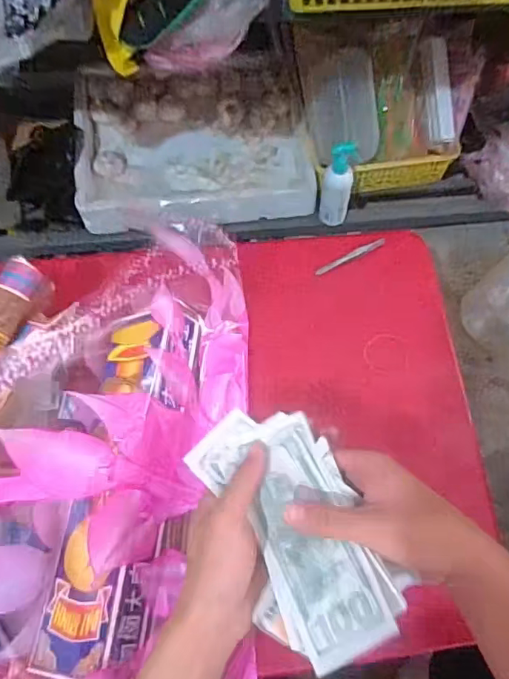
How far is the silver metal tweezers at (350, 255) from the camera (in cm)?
56.4
